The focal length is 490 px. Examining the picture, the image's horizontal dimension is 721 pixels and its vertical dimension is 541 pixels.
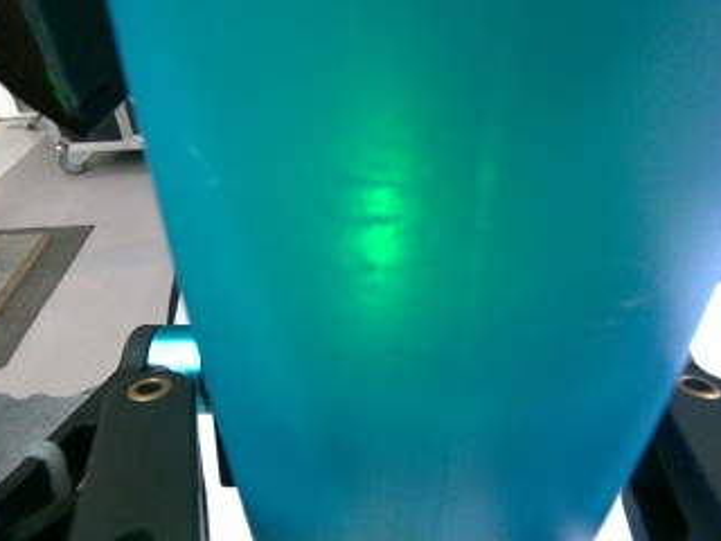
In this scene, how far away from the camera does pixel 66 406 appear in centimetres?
31.9

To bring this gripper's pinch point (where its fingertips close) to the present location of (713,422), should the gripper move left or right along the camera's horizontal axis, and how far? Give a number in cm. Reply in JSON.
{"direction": "right", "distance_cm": 4.5}

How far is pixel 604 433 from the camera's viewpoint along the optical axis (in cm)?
6.2

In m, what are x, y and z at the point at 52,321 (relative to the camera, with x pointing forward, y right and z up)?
(1.157, -0.750, -0.124)

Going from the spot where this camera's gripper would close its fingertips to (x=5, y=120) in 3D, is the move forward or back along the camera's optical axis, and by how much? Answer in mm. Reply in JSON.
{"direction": "forward", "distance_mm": 2096}

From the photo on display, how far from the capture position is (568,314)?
0.163ft

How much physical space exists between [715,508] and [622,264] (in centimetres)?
3.5

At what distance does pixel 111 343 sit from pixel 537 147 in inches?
47.97

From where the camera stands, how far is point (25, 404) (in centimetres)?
32.3

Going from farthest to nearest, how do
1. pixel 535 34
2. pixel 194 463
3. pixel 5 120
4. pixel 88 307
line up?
pixel 5 120, pixel 88 307, pixel 194 463, pixel 535 34

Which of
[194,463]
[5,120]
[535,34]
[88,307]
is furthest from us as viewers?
[5,120]

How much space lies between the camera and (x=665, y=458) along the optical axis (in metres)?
0.071

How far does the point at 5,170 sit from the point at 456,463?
2269 millimetres

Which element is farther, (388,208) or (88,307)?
(88,307)

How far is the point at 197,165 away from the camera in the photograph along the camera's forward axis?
0.147 feet

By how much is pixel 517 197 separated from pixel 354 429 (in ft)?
0.108

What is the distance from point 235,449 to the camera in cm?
7.0

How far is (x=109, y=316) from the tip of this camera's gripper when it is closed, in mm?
1226

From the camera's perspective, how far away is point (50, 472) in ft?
0.226

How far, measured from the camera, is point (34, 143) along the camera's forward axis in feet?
6.602

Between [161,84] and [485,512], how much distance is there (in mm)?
65

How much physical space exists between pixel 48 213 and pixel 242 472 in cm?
181.1

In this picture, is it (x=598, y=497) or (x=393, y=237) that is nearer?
(x=393, y=237)

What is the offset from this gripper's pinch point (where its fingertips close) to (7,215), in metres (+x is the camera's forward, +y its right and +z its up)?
(1.444, -1.167, 0.189)

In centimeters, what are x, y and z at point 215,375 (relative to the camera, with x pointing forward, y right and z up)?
(6.2, -1.9, -1.3)

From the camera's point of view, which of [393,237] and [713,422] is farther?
[713,422]

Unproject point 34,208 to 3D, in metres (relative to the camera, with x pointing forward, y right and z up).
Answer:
(1.579, -1.086, 0.207)
